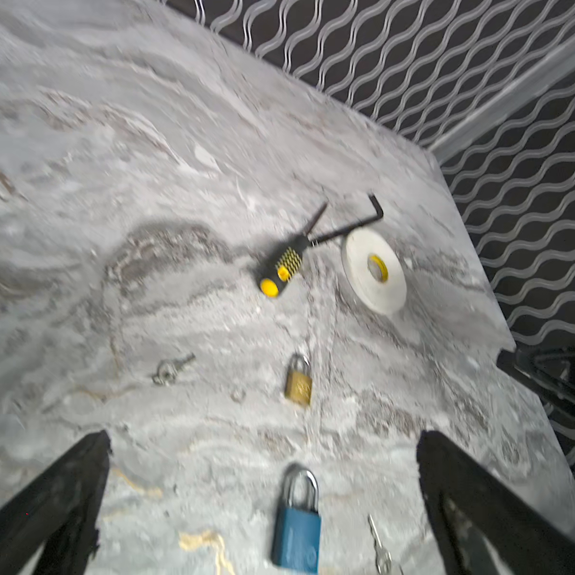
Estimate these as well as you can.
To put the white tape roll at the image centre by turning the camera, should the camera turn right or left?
Right.
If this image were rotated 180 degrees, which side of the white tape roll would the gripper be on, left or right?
Right.
